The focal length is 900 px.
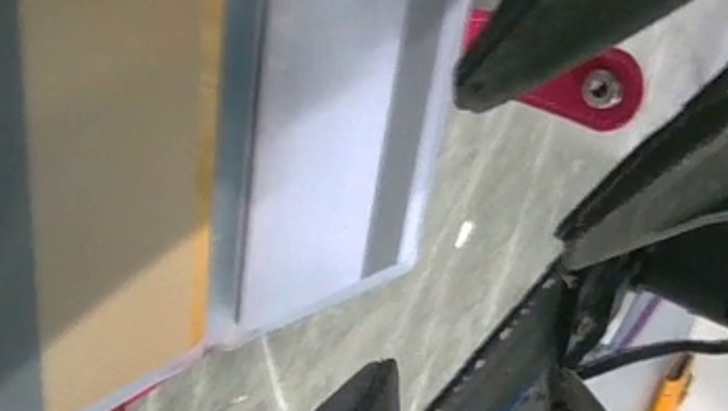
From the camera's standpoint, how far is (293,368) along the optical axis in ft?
0.776

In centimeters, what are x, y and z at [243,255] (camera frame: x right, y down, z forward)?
(-2.2, 1.0, 17.5)

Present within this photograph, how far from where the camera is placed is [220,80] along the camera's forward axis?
154mm

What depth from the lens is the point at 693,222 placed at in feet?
0.514

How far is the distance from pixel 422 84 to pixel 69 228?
0.086 meters

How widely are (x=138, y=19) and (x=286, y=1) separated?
0.097 feet

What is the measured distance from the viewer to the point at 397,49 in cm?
18.6

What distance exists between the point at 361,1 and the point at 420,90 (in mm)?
34

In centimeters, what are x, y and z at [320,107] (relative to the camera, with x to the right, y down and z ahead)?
(-0.7, -1.8, 17.5)

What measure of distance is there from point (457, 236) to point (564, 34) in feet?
0.419

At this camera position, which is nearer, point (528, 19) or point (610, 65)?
point (528, 19)

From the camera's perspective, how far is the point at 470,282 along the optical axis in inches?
12.40

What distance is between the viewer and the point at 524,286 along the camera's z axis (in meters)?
0.370

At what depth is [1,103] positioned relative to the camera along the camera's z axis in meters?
0.125

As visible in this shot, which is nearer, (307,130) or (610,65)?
(307,130)

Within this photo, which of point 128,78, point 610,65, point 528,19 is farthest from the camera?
point 610,65

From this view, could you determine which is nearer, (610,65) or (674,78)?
(610,65)

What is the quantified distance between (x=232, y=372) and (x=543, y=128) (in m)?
0.153

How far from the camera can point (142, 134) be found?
145mm

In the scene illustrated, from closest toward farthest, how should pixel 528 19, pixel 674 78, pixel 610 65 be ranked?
pixel 528 19, pixel 610 65, pixel 674 78

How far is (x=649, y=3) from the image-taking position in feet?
0.573

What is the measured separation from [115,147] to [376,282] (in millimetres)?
91

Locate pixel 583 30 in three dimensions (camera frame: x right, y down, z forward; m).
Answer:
(0.042, -0.033, 0.170)
